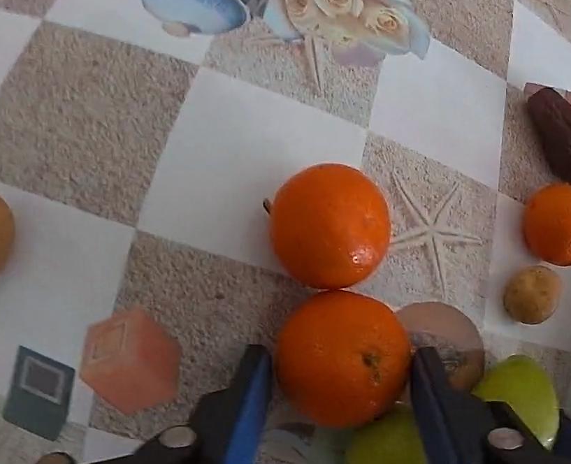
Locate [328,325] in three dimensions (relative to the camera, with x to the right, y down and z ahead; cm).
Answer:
(1.1, 2.4, 10.8)

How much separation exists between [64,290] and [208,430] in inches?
2.48

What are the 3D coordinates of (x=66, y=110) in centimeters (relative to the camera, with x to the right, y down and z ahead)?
(-7.2, -3.9, 12.4)

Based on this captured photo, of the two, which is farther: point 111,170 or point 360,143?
point 360,143

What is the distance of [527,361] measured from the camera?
135mm

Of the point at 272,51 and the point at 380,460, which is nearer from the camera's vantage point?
the point at 380,460

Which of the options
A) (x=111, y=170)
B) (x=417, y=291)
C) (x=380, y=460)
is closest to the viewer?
(x=380, y=460)

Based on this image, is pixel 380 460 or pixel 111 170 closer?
pixel 380 460

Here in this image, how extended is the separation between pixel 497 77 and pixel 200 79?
0.139m

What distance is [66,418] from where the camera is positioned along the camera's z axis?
0.348 feet

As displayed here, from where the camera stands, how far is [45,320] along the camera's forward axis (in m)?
0.111

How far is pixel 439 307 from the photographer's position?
0.149 meters

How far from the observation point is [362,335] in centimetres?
10.6

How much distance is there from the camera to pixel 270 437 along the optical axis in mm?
122

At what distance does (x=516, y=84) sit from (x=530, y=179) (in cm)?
5.0

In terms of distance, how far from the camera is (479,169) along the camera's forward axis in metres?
0.167

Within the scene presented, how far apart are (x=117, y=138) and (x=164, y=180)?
21 mm

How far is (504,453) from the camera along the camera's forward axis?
65 mm

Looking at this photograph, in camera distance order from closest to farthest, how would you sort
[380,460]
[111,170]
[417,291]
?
[380,460], [111,170], [417,291]

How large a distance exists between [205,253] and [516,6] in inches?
8.35

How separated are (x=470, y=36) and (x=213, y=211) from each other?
149 mm

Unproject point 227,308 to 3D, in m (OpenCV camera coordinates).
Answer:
(-0.018, 0.023, 0.128)

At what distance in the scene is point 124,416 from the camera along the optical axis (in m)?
0.112
